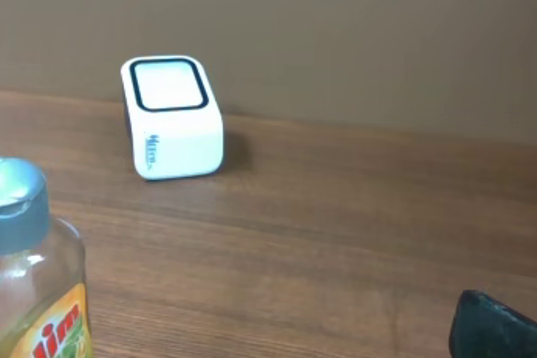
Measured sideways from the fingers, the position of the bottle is 7.2 centimetres to the left.
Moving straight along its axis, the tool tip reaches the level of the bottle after 7.6 centimetres.
